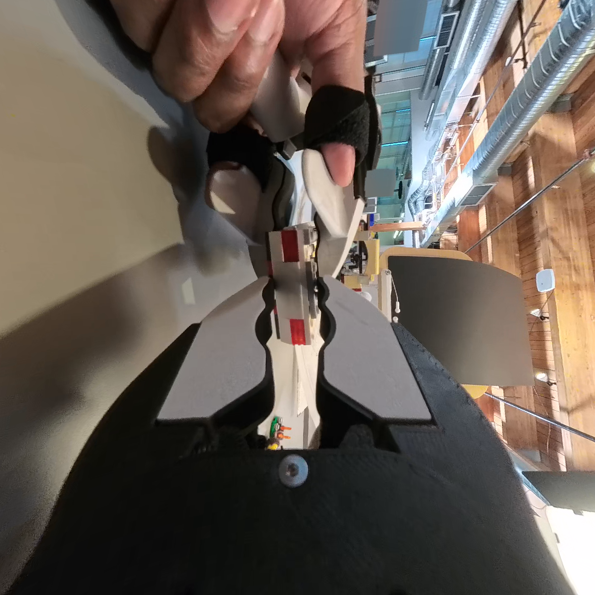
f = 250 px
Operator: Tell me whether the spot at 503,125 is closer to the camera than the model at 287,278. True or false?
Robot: false
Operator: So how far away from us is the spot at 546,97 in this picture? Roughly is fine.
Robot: The camera sees the spot at 546,97 at a depth of 244 cm.
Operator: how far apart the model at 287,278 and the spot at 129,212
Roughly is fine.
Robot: Measured in 3D, the distance from the model at 287,278 to the spot at 129,212 is 8 cm.
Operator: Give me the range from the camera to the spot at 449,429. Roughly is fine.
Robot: Seen from the camera, the spot at 449,429 lies at a depth of 6 cm.
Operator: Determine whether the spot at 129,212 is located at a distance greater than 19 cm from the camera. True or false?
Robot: false
